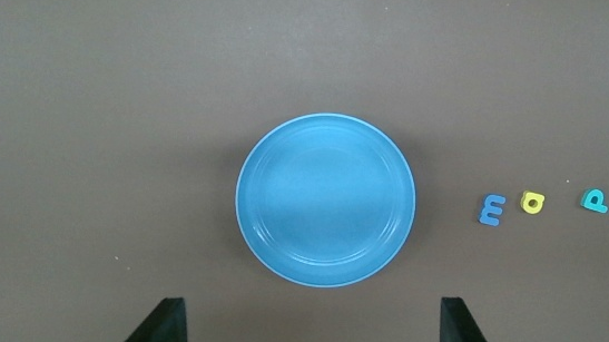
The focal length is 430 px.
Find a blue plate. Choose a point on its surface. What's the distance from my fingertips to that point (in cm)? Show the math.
Where the fingertips would meet: at (314, 307), depth ≈ 16.4 cm
Blue plate: at (324, 203), depth ≈ 49.4 cm
Forward = object depth − fingertip depth = 49.4 − 16.4 = 33.0 cm
Right of the fingertips ≈ -1.0 cm
Down from the fingertips ≈ 0.5 cm
Straight-line distance = √(forward² + right² + down²) = √(33.0² + (-1.0)² + 0.5²) = 33.0 cm
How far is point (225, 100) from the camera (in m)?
0.476
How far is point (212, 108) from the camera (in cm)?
47.7
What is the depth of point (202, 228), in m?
0.496
